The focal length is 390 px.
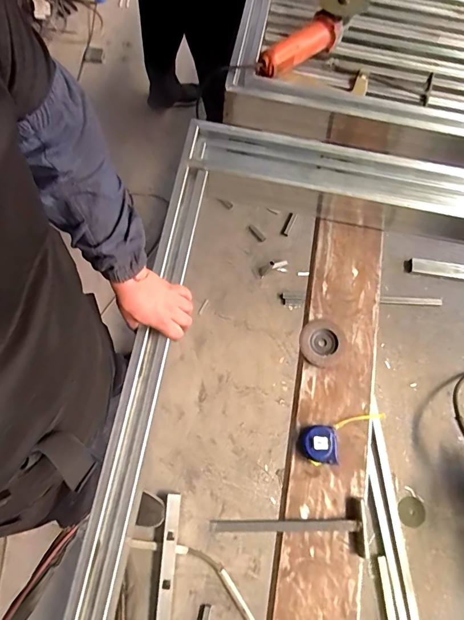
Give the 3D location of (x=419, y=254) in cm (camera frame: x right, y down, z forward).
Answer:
(74.1, -21.8, 153.8)

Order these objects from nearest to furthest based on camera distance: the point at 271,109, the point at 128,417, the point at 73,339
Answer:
the point at 73,339 < the point at 128,417 < the point at 271,109

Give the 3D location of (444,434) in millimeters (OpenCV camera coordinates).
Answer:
(754, 439, 1375)

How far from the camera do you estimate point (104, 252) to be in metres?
0.547

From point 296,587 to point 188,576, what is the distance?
27.87 inches

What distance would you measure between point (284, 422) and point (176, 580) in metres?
0.592

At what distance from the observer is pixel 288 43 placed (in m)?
0.848

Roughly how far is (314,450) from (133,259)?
45.5 cm

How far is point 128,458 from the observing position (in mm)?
633

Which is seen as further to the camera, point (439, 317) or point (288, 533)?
point (439, 317)

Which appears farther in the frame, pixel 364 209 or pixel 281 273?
pixel 281 273

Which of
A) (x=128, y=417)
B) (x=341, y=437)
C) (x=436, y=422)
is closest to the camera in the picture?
(x=128, y=417)

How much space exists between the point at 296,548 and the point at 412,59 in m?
1.084

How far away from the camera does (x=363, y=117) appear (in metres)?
0.837

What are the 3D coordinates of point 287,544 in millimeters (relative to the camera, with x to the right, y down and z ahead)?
(97, 410, 680)

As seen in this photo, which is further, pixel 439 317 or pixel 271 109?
pixel 439 317

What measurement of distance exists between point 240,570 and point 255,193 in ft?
3.782

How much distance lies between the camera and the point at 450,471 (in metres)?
1.354

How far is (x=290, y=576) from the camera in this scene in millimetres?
668

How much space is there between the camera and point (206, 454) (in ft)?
4.374

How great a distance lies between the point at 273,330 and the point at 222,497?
0.602 m

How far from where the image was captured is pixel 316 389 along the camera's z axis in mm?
764

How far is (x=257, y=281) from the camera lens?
1.518 meters
